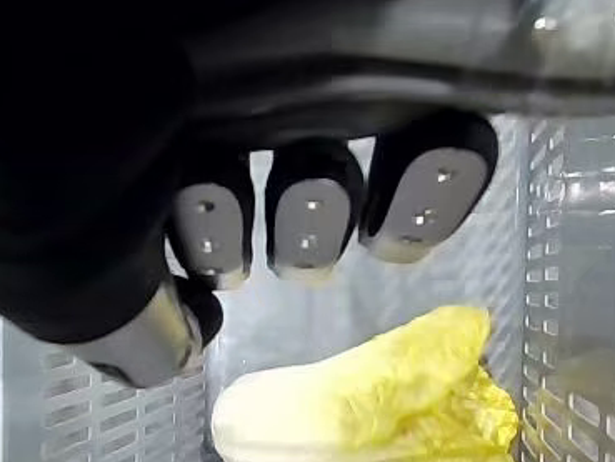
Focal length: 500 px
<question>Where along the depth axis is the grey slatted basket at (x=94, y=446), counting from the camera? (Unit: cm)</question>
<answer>The camera is 24.9 centimeters from the grey slatted basket at (x=94, y=446).</answer>
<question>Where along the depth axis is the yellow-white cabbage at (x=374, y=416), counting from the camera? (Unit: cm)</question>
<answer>The camera is 30.0 centimeters from the yellow-white cabbage at (x=374, y=416).</answer>
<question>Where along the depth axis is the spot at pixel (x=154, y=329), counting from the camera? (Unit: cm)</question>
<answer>The camera is 9.0 centimeters from the spot at pixel (x=154, y=329).</answer>
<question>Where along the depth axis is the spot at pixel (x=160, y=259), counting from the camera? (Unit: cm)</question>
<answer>The camera is 8.2 centimeters from the spot at pixel (x=160, y=259).</answer>
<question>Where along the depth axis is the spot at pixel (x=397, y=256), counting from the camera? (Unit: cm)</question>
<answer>The camera is 11.5 centimeters from the spot at pixel (x=397, y=256).</answer>
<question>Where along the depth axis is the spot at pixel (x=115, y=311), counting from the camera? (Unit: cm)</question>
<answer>The camera is 7.7 centimeters from the spot at pixel (x=115, y=311).</answer>
